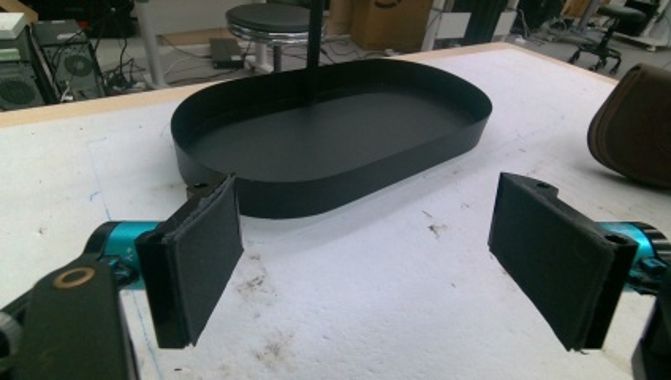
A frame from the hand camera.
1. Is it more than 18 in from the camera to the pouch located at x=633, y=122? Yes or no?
no
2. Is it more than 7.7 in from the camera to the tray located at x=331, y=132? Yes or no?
yes
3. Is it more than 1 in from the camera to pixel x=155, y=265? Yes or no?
yes
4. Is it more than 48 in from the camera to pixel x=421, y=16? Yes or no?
yes
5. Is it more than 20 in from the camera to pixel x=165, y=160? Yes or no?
no
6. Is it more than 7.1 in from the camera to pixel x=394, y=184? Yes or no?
yes
